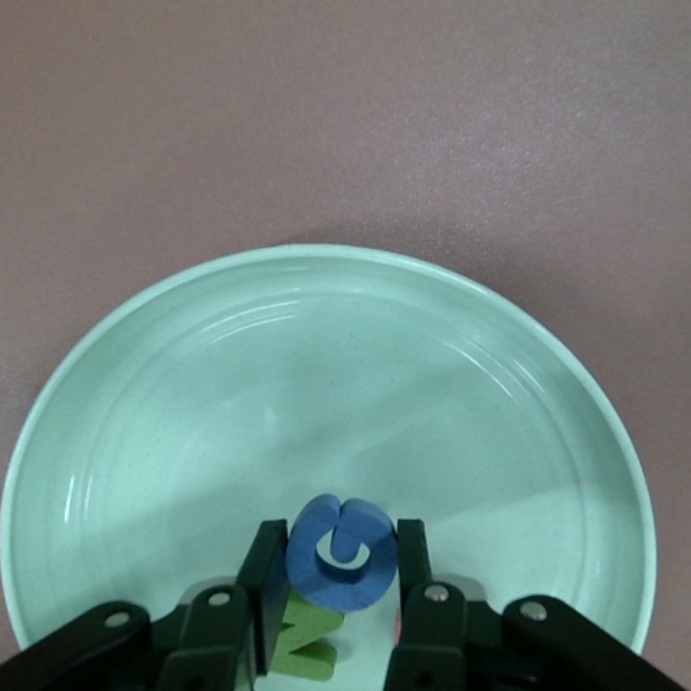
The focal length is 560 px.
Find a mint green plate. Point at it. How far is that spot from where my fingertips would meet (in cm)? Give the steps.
Where the fingertips would meet: at (340, 550), depth ≈ 16.4 cm
Mint green plate: at (277, 377), depth ≈ 18.0 cm
Forward = object depth - fingertip depth = 18.0 - 16.4 = 1.6 cm
Right of the fingertips ≈ -2.1 cm
Down from the fingertips ≈ -5.0 cm
Straight-line distance = √(forward² + right² + down²) = √(1.6² + (-2.1)² + (-5.0)²) = 5.7 cm
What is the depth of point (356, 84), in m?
0.17
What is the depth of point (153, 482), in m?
0.19
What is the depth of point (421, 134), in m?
0.17
